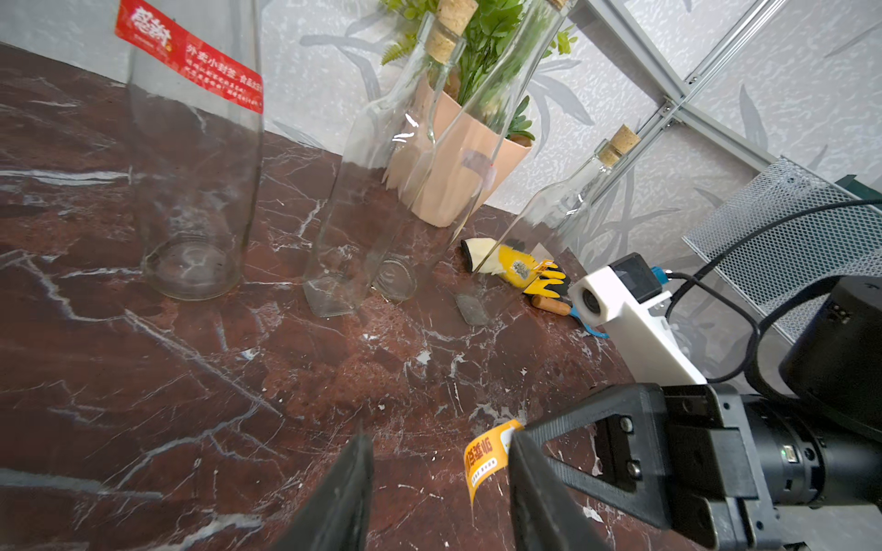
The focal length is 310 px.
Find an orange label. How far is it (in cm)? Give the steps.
Pixel: (485, 456)
Edges: (466, 479), (518, 421)
Apparent size = sqrt((518 - 466)**2 + (479 - 421)**2) = 78 px
Physical size ~ 4.3 cm
Distance = focal length * physical size / apparent size = 310 * 4.3 / 78 = 17.1 cm
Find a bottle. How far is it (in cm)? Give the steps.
Pixel: (506, 261)
Edges: (456, 301), (636, 135)
Apparent size = sqrt((636 - 456)**2 + (301 - 135)**2) = 245 px
Physical size ~ 28.2 cm
Distance = focal length * physical size / apparent size = 310 * 28.2 / 245 = 35.7 cm
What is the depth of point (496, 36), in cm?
40.3
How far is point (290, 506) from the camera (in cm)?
21.5
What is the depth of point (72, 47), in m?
0.363
